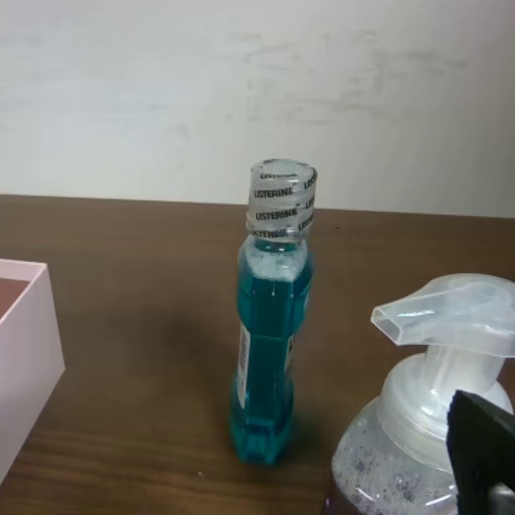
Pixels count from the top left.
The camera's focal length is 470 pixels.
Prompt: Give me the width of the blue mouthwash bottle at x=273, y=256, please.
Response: 31mm

